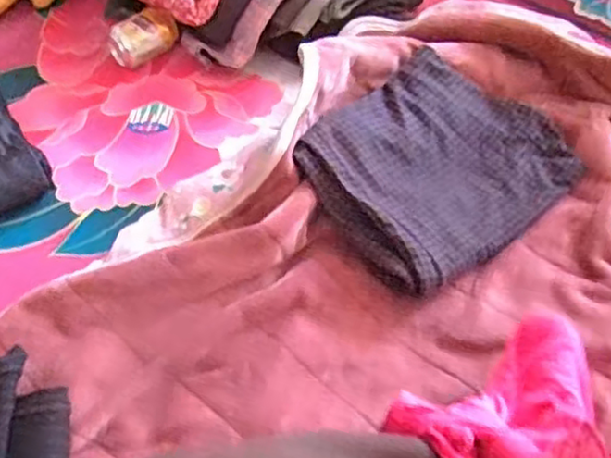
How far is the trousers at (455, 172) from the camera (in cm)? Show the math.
Edge pixels: (356, 253), (538, 111)
Physical span ≈ 26.9 cm
Span in the image = √((538 − 356)² + (253 − 111)²) = 231 px
Focal length ≈ 690 px
Depth = focal length × physical span / span in the image = 690 × 26.9 / 231 = 80.4 cm
